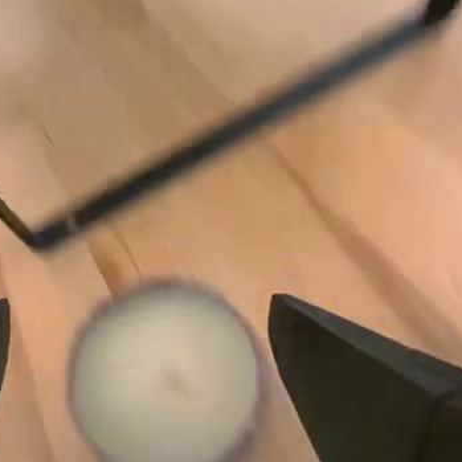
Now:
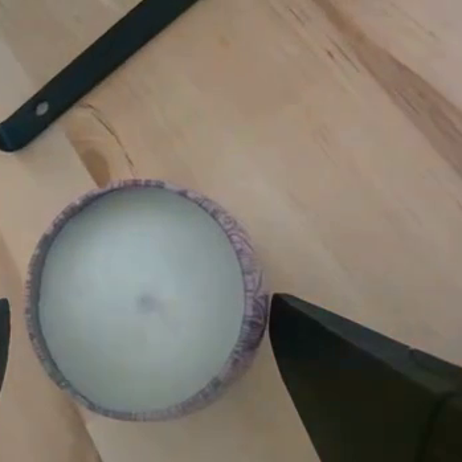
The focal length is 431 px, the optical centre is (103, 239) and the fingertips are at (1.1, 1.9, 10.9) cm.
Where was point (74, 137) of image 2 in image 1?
[95, 248]
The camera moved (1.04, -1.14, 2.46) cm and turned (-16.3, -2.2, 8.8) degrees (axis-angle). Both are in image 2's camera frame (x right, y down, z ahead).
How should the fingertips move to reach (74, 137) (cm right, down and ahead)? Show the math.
In image 1: (95, 248)
Lens distortion: small
With the camera's turn undone = (95, 248) rotated by (16.3, 2.2, -8.8) degrees = (103, 123)
Parallax in x = 103 - 74 = 29 px
Pixels from centre = 103 - 103 = 0 px
Depth = (focal length * move right - pixels from centre * move ahead) / parallax = (431 * 1.04 - 0 * 2.46) / 29 = (448.24 - 0) / 29 = 448.24 / 29 = 15.5 cm
Right of the camera = (x - centre x) * depth / focal length = (74 - 103) * 15.5 / 431 = -1.0 cm
Down from the camera = (y - centre y) * depth / focal length = (137 - 239) * 15.5 / 431 = -3.7 cm
From the fingertips = (right, down, depth) - fingertips = (-1.0, -3.7, 15.5) - (1.1, 1.9, 10.9) = (-2.1, -5.6, 4.6) cm
If I closed now, would that point be between the fingertips? no
